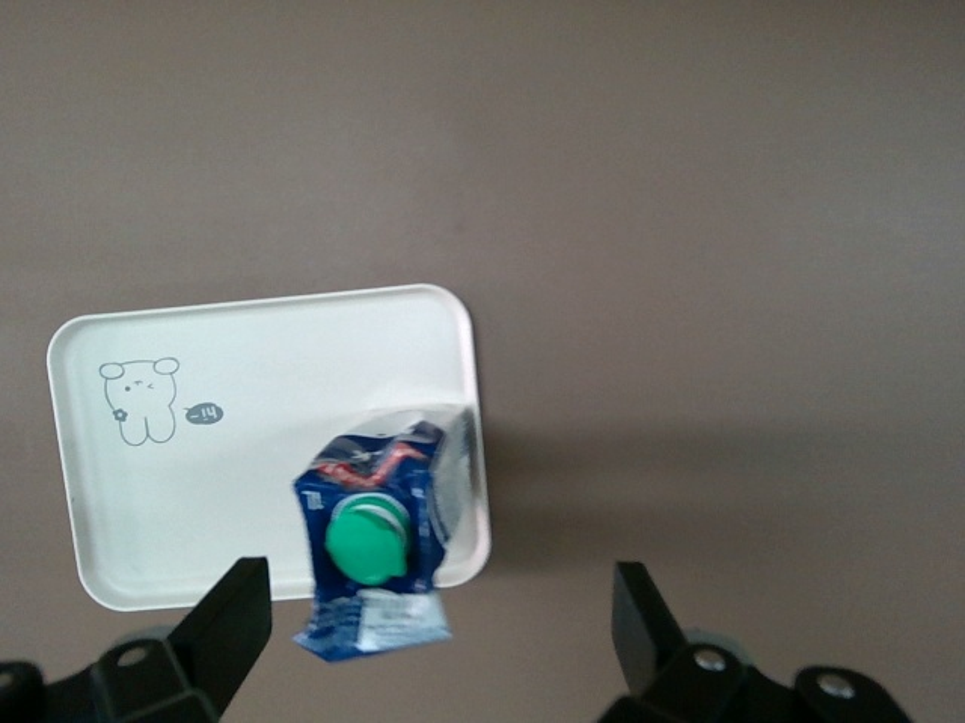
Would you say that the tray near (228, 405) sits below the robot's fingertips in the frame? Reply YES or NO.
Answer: NO
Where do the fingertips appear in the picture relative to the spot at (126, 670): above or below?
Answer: above
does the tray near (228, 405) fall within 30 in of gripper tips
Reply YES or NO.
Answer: YES
